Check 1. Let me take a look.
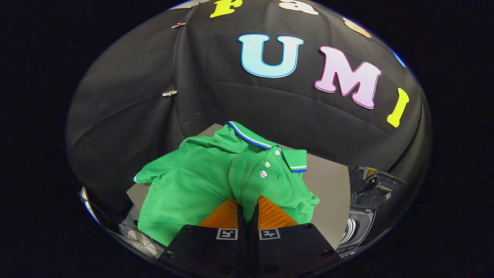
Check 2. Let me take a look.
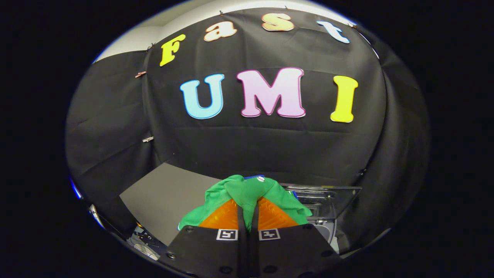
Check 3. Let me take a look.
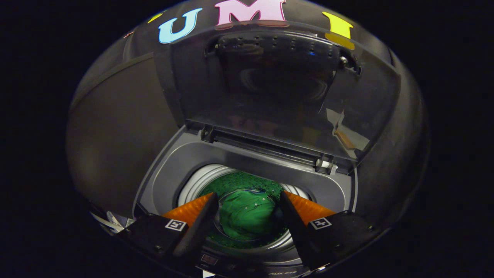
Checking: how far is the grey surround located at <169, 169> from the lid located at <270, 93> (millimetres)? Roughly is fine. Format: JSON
{"answer_mm": 271}
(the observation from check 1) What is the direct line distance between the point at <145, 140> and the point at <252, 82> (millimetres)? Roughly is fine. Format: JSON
{"answer_mm": 789}
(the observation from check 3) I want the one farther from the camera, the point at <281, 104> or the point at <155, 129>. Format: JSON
{"answer": "point at <155, 129>"}
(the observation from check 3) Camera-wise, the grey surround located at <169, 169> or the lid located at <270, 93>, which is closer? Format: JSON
{"answer": "lid"}
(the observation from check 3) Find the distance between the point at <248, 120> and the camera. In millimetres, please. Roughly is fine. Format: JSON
{"answer_mm": 227}
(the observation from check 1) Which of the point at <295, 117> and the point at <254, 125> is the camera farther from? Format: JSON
{"answer": "point at <254, 125>"}
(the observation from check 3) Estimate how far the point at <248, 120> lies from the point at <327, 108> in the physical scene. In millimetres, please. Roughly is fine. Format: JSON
{"answer_mm": 143}
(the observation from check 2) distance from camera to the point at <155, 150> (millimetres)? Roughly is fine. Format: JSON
{"answer_mm": 889}
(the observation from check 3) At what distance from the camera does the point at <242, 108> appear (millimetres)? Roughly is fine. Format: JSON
{"answer_mm": 209}
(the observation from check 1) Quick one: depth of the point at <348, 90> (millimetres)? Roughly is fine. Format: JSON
{"answer_mm": 435}
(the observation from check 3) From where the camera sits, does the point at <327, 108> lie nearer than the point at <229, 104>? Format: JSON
{"answer": true}
